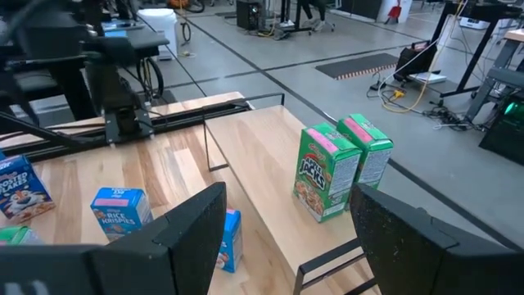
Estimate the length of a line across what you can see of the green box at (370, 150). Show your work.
Actual size ≈ 9.7 cm
Endpoints: (357, 114), (380, 179)
Size in the image = sqrt((380 - 357)^2 + (179 - 114)^2) = 69 px
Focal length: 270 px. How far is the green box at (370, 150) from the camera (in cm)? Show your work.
Distance from the camera = focal length * actual size / size in the image = 270 * 9.7 / 69 = 38.0 cm
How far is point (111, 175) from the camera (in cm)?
65.4
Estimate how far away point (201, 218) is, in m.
0.077
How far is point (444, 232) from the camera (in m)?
0.065
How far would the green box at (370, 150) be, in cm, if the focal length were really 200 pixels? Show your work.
Distance from the camera = focal length * actual size / size in the image = 200 * 9.7 / 69 = 28.1 cm
